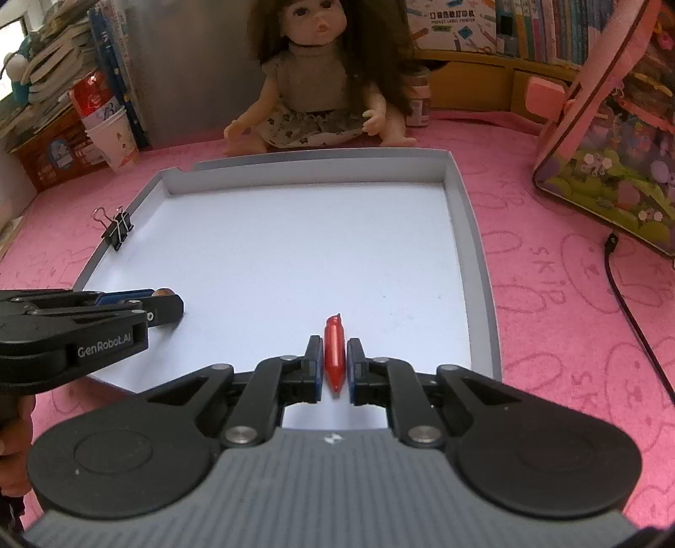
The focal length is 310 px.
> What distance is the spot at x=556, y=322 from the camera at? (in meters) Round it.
about 0.17 meters
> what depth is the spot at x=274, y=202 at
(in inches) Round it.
about 11 inches
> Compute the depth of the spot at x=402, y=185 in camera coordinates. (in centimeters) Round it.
about 27 centimeters
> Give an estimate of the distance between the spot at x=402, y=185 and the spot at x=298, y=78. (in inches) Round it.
about 7 inches
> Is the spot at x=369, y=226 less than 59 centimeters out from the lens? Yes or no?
yes
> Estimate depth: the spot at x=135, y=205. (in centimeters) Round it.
about 26 centimeters
